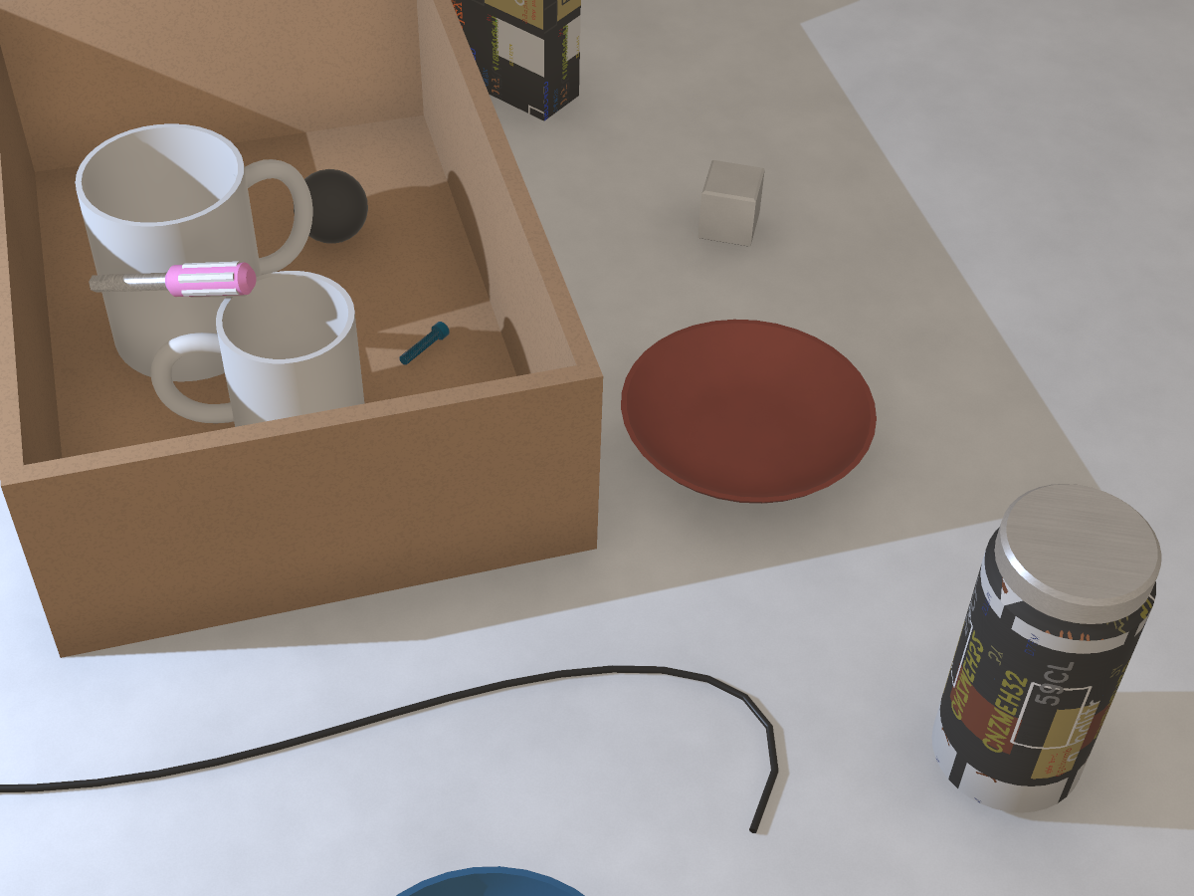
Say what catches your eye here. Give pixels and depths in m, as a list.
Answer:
- mug (274, 332): 0.873 m
- bolt (425, 341): 0.930 m

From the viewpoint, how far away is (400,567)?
81.4 centimetres

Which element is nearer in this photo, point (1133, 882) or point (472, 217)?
point (1133, 882)

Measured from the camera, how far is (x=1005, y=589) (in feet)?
2.174

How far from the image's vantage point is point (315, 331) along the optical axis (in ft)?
2.871

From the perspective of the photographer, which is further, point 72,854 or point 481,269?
point 481,269

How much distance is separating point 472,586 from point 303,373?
13.1cm

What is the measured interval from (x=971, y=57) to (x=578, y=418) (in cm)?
52.0

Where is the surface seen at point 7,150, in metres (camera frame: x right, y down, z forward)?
(-0.310, -0.156, 0.895)

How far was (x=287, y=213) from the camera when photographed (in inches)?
39.88

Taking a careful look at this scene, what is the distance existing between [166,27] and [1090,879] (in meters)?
0.682

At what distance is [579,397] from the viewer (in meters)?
0.764

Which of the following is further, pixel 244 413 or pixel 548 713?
pixel 244 413

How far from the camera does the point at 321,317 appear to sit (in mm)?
866

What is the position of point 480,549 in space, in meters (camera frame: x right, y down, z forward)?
(-0.056, 0.049, 0.820)

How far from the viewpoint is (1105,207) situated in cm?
104.0

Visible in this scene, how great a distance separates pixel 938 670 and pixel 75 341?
0.494 meters

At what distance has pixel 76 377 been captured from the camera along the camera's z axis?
3.000ft
